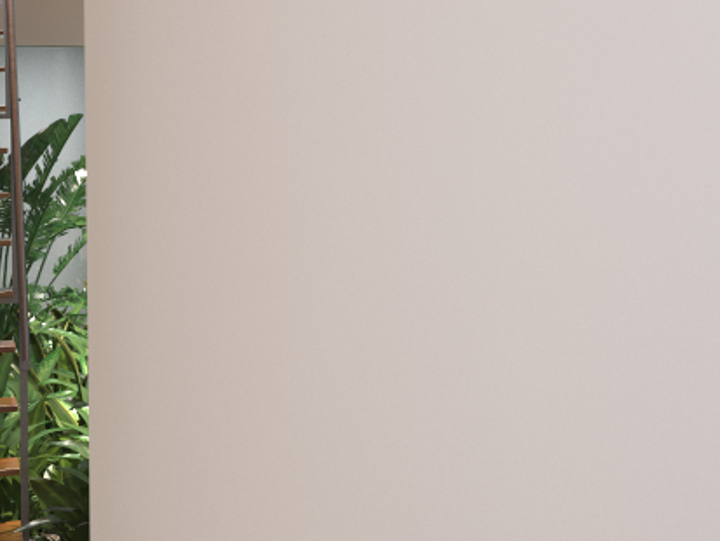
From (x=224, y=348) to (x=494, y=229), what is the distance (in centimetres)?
8

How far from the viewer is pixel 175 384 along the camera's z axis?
0.37 meters

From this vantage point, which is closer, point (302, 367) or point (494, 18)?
point (494, 18)

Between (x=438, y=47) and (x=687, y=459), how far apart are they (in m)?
0.10

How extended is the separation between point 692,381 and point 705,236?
3cm

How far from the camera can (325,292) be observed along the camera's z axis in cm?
34

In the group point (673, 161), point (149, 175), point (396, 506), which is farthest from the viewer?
point (149, 175)

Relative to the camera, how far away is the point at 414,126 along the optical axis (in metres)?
0.33

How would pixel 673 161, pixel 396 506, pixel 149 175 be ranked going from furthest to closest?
pixel 149 175
pixel 396 506
pixel 673 161

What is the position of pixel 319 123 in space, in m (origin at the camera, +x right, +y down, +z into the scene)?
(-0.01, -0.03, 0.34)

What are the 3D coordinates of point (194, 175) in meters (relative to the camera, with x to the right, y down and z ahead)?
(-0.04, -0.02, 0.37)

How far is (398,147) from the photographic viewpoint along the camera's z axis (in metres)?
0.33

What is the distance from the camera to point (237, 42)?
1.16 feet

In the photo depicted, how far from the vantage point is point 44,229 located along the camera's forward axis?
7313 mm

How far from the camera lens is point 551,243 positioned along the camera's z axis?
31 centimetres

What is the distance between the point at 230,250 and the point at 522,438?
83 mm

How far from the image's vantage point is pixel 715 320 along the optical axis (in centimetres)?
31

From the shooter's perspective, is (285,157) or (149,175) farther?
(149,175)

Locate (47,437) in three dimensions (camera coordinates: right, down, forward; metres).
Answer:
(-1.12, 0.60, 5.91)

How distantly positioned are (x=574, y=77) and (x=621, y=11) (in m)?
0.02

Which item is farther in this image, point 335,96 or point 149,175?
point 149,175

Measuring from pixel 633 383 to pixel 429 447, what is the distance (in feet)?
0.15

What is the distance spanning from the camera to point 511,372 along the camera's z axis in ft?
1.05
